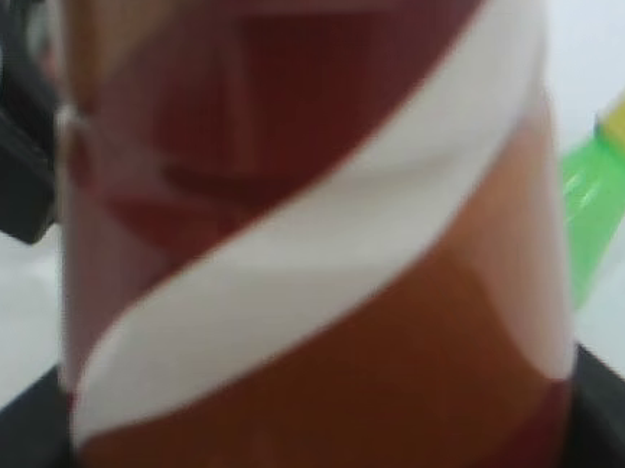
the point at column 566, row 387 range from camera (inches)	4
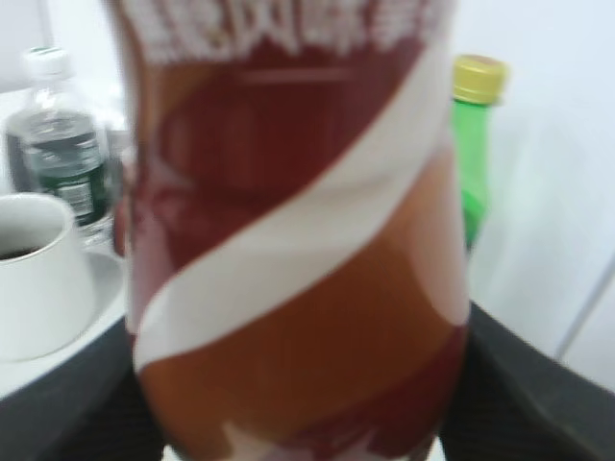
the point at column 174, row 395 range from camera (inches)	3
